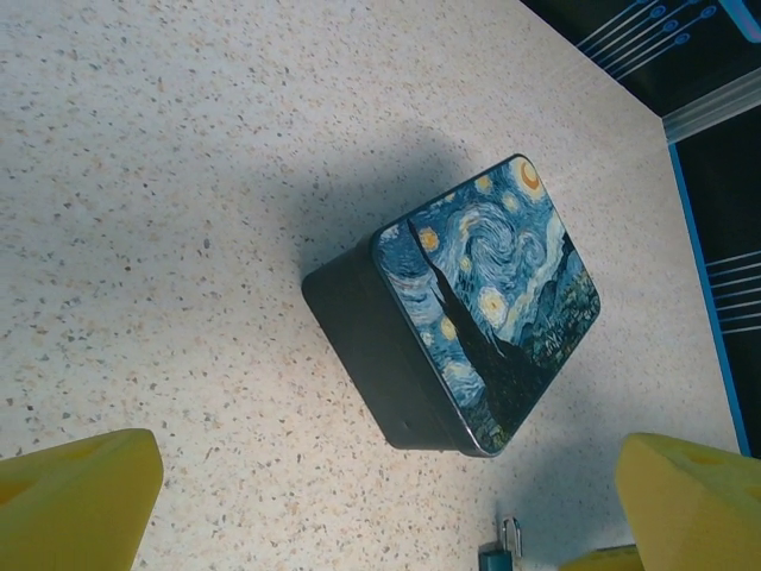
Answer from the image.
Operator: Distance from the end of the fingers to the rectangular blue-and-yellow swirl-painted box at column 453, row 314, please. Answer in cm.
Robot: Approx. 15.2 centimetres.
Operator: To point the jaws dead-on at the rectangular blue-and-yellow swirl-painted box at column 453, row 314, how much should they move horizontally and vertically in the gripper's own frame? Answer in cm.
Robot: 3.4 centimetres to the right / 4.9 centimetres down.
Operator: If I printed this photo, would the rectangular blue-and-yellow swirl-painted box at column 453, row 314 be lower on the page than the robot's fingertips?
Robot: No.
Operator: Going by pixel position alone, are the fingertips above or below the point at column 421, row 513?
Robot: Above.
